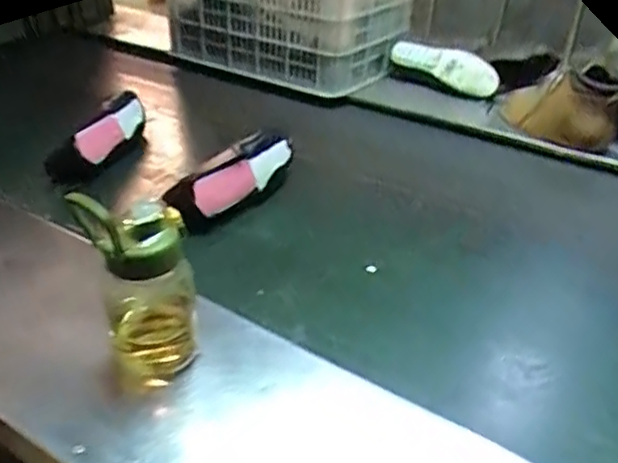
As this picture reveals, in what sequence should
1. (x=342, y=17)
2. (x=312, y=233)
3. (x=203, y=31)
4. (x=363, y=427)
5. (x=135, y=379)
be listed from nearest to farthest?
(x=363, y=427) < (x=135, y=379) < (x=312, y=233) < (x=342, y=17) < (x=203, y=31)

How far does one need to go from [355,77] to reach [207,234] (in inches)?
26.19

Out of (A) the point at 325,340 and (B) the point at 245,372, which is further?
(A) the point at 325,340

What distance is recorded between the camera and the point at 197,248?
0.858 meters

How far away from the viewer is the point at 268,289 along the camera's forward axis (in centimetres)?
81.2

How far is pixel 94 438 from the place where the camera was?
59.9 cm

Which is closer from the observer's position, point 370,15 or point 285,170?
point 285,170

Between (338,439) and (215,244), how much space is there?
380 mm

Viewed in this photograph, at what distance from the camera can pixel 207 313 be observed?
67.9cm

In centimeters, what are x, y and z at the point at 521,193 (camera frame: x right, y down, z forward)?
(35.7, -6.3, 106.3)

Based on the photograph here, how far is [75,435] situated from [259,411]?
18.7 cm

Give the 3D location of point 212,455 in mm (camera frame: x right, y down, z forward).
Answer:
(-88, 203, 564)

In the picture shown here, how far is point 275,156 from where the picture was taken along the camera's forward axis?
1019mm

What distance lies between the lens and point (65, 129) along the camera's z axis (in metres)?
1.166

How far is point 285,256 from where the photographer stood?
0.857 meters

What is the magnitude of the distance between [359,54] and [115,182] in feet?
1.927

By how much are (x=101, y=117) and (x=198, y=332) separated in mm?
605

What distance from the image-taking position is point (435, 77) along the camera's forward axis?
1.399 m

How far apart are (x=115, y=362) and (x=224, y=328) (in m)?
0.118

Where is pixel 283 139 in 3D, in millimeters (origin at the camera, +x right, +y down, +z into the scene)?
(-42, -155, 1047)

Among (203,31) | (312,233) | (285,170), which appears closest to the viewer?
(312,233)

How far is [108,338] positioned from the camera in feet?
2.138

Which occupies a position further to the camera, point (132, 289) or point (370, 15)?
point (370, 15)
